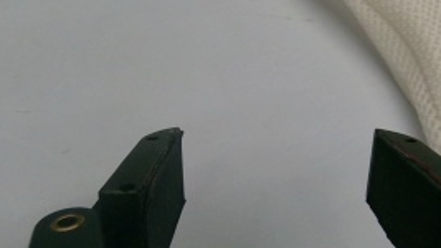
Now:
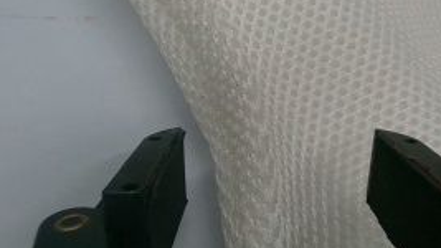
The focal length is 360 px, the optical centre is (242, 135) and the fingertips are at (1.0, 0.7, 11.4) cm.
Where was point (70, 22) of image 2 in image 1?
[300, 23]
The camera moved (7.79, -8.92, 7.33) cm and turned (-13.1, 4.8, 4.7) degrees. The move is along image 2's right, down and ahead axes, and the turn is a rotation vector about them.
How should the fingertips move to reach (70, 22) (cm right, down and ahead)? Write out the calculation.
In image 1: (300, 23)
Lens distortion: small
With the camera's turn undone = (300, 23) rotated by (13.1, -4.8, -4.7) degrees = (260, -78)
Parallax in x = 260 − 70 = 190 px
Pixels from centre = 260 − 242 = 18 px
Depth = (focal length × move right − pixels from centre × move ahead) ÷ parallax = (360 × 7.79 − 18 × 7.33) ÷ 190 = (2804.4 − 131.94) ÷ 190 = 2672.46 ÷ 190 = 14.1 cm
Right of the camera = (x − centre x) × depth ÷ focal length = (70 − 242) × 14.1 ÷ 360 = -6.7 cm
Down from the camera = (y − centre y) × depth ÷ focal length = (22 − 135) × 14.1 ÷ 360 = -4.4 cm
Offset = (right, down, depth) − fingertips = (-6.7, -4.4, 14.1) − (1.0, 0.7, 11.4) = (-7.7, -5.1, 2.7) cm
If I closed now, would that point be between the fingertips? no
